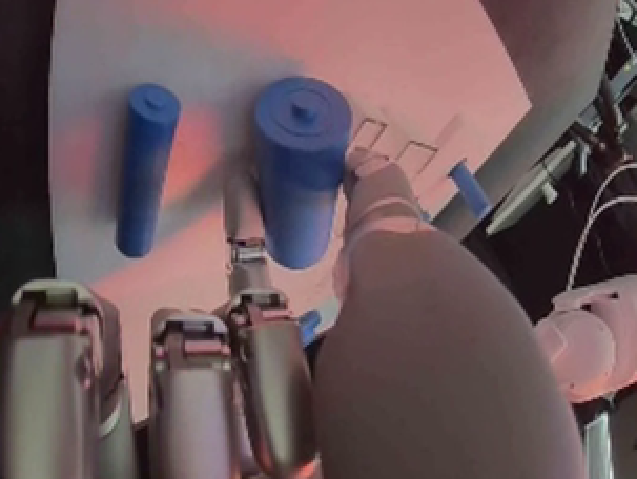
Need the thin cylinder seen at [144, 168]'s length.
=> Approximately 0.048 m.
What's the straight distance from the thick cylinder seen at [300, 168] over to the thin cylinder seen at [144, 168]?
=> About 0.050 m.
